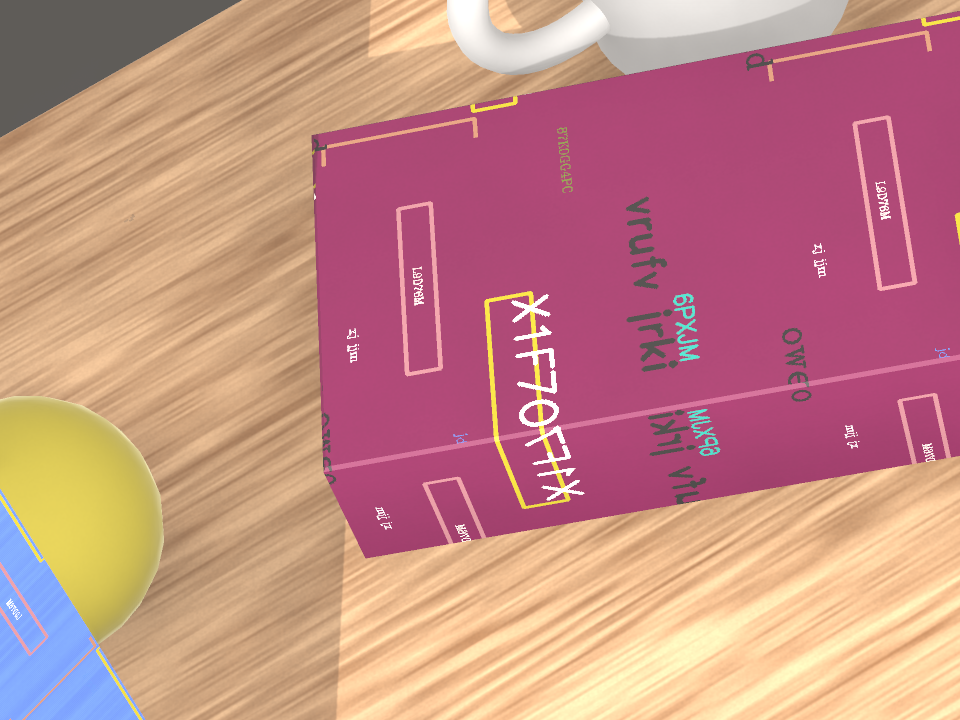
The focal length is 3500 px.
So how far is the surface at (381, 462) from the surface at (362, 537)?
The distance is about 3.0 centimeters.
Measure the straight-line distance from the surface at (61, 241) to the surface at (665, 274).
roughly 17.7 centimeters
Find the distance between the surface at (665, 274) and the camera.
Somewhere near 78.6 centimeters.
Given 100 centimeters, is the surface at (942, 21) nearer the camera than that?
yep
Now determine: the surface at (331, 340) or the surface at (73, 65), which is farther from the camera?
The farther one is the surface at (73, 65).
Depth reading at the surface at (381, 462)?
77.5 centimeters, roughly.
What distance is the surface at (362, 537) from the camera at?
Somewhere near 80.0 centimeters.
